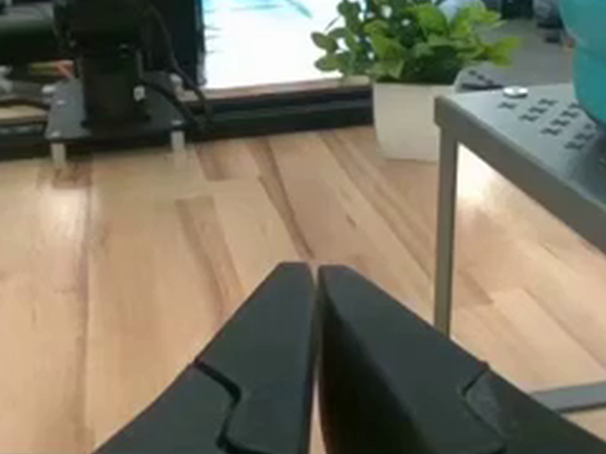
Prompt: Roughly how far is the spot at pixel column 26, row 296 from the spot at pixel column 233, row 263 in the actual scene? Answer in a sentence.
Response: The spot at pixel column 26, row 296 and the spot at pixel column 233, row 263 sit about 13.2 centimetres from each other.

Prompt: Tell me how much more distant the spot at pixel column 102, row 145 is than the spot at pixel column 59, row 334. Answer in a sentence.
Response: The range offset of the spot at pixel column 102, row 145 beyond the spot at pixel column 59, row 334 is 26.7 centimetres.

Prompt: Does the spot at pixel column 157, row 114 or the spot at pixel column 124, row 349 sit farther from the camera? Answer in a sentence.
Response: Between the spot at pixel column 157, row 114 and the spot at pixel column 124, row 349, the more distant from the lens is the spot at pixel column 157, row 114.

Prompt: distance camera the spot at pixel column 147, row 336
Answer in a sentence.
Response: In camera coordinates, the spot at pixel column 147, row 336 has a depth of 45.8 centimetres.

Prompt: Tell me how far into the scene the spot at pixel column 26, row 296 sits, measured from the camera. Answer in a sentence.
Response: From the lens, the spot at pixel column 26, row 296 is about 50.1 centimetres away.

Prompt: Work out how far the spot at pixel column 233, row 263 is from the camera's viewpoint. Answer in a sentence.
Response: The range from the camera to the spot at pixel column 233, row 263 is 53.8 centimetres.

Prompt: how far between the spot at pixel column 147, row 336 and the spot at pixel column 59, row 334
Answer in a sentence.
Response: The actual distance between the spot at pixel column 147, row 336 and the spot at pixel column 59, row 334 is close to 5.1 centimetres.

